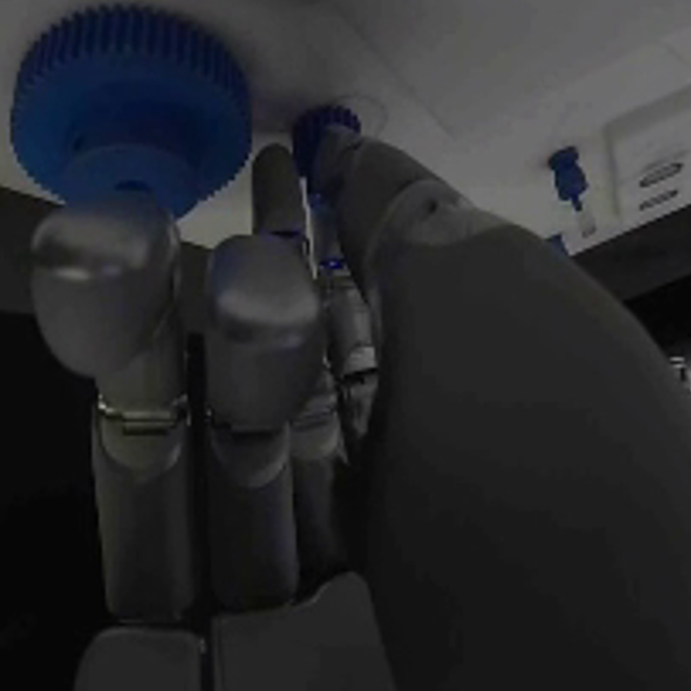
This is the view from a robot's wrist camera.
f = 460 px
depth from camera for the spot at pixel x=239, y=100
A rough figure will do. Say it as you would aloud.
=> four inches
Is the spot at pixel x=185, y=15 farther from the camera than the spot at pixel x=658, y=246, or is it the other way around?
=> the spot at pixel x=658, y=246
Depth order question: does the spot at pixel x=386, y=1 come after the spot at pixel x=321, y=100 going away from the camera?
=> no
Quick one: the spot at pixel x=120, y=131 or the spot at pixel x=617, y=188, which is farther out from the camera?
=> the spot at pixel x=617, y=188
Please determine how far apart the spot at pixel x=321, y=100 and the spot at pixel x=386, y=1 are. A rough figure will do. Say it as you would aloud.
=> two inches
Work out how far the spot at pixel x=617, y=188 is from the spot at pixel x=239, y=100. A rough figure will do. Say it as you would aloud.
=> seven inches
